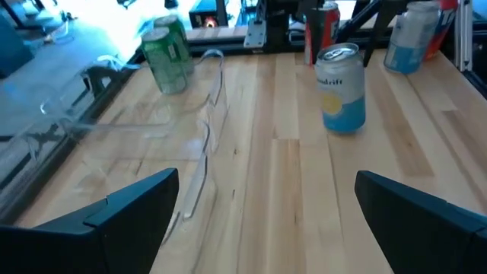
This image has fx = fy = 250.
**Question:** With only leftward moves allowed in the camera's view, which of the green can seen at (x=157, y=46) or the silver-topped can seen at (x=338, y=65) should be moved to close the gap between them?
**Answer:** the silver-topped can

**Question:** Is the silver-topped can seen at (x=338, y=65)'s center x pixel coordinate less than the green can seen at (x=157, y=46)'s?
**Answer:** no

